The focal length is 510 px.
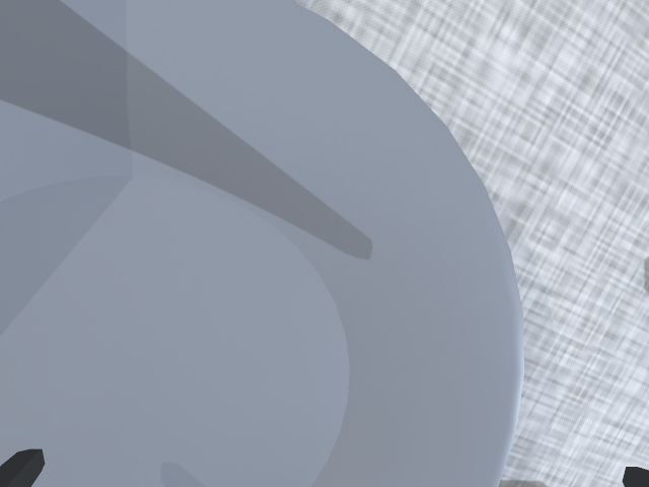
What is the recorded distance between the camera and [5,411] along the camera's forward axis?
0.111 meters

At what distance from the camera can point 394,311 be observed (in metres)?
0.122

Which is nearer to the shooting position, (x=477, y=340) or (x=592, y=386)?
(x=477, y=340)

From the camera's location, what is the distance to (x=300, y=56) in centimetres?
9.6

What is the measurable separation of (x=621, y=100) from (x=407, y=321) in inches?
3.21

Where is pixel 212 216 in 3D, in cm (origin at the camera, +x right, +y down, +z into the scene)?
(-2.5, -0.6, 11.2)

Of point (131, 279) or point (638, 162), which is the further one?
point (638, 162)

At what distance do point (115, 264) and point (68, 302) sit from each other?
0.042 feet

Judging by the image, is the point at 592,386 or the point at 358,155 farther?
the point at 592,386

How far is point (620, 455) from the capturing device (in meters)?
0.163

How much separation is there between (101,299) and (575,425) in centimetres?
14.0

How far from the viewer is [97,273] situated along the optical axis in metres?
0.109

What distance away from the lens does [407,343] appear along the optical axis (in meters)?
0.124

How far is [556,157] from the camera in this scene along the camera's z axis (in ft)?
0.437

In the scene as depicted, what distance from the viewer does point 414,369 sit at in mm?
126

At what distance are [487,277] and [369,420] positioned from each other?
0.048 meters

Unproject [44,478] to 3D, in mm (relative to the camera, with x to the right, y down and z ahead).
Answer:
(-64, 54, 117)

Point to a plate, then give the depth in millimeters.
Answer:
(241,258), 116 millimeters
